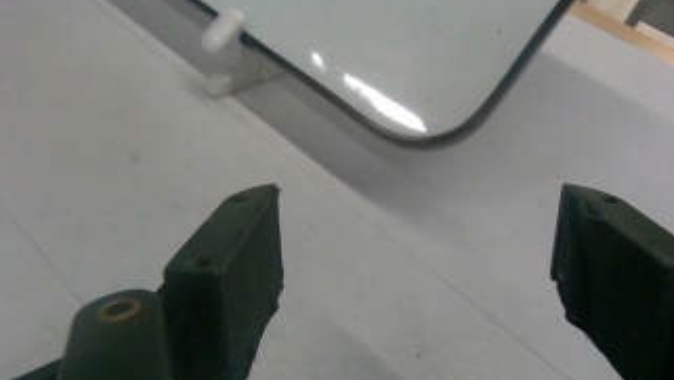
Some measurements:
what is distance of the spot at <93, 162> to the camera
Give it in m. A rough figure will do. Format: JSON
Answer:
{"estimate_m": 0.18}
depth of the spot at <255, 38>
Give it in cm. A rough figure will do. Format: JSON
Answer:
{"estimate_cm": 20}
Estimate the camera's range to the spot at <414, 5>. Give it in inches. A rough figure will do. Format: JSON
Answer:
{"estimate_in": 7}
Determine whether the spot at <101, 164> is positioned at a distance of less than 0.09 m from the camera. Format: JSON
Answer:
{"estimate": false}
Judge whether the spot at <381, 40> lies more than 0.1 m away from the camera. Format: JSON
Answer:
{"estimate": true}
